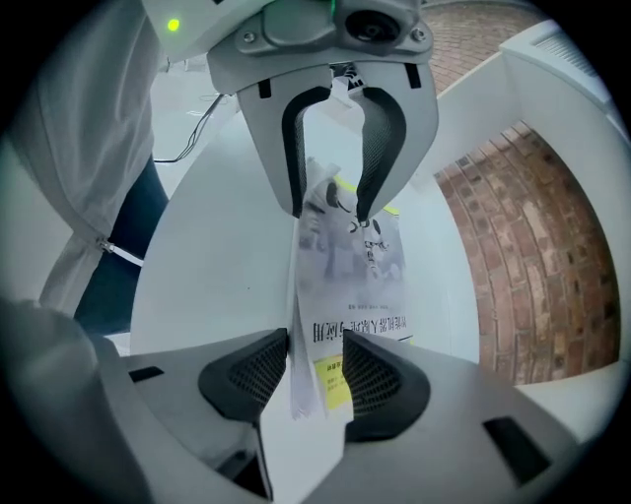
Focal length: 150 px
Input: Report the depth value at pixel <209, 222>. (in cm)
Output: roughly 11.6 cm
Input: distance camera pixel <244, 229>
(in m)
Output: roughly 0.131 m
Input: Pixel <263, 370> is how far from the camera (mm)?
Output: roughly 72 mm
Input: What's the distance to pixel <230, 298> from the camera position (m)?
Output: roughly 0.107 m
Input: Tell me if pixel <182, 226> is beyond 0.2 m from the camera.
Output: no
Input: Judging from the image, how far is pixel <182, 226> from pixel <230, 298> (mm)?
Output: roughly 76 mm
